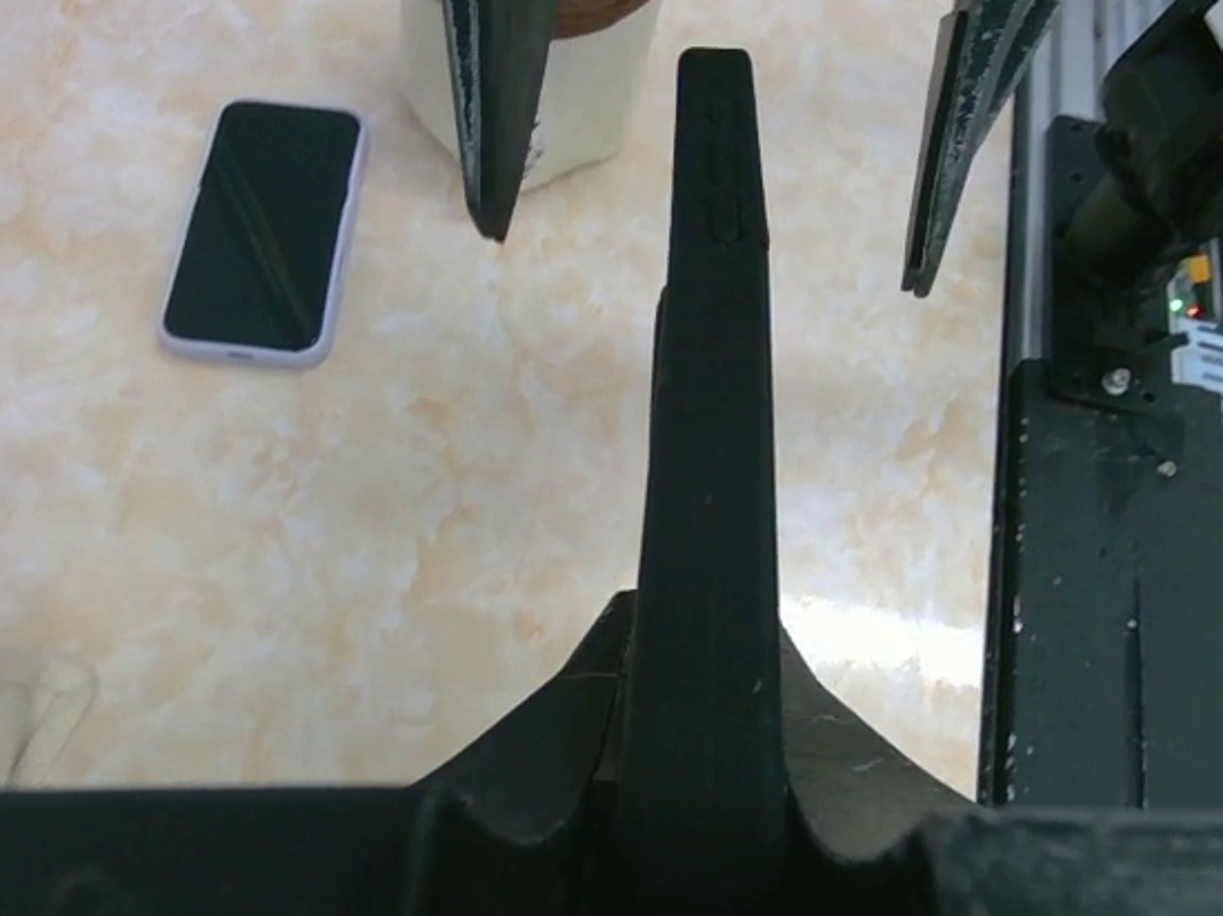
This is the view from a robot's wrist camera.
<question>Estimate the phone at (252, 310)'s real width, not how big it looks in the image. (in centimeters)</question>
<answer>7.6 cm</answer>
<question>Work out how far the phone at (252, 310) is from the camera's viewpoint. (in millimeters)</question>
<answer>447 mm</answer>
